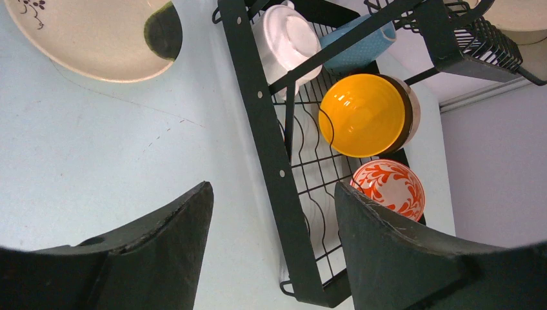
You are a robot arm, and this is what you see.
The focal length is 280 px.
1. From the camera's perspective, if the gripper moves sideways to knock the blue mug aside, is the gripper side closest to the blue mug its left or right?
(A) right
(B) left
(A) right
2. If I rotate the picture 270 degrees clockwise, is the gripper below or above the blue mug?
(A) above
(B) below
(B) below
